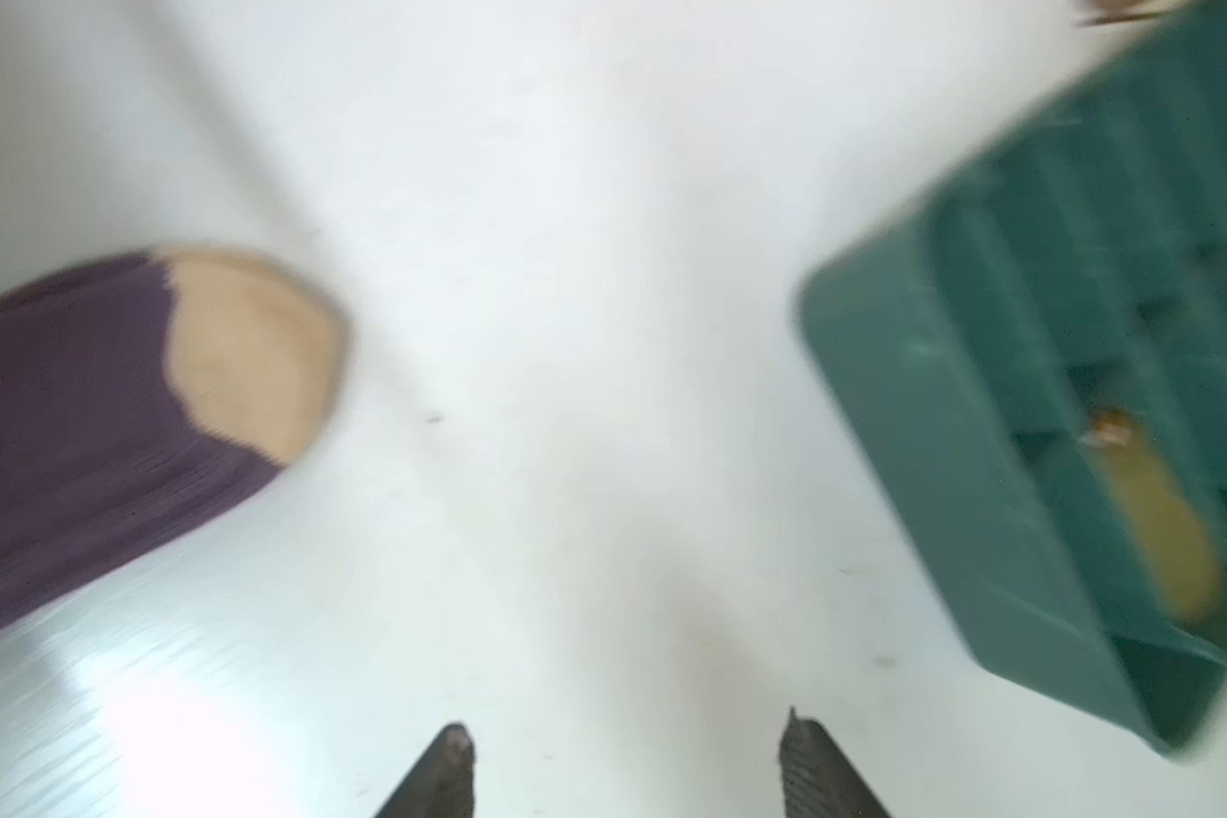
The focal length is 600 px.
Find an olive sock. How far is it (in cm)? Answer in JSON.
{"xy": [1161, 527], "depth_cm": 27.2}
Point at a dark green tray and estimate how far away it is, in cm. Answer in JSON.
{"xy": [960, 469], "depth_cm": 24.2}
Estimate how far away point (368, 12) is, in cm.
22.4
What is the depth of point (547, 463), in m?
0.236
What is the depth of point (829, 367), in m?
0.277
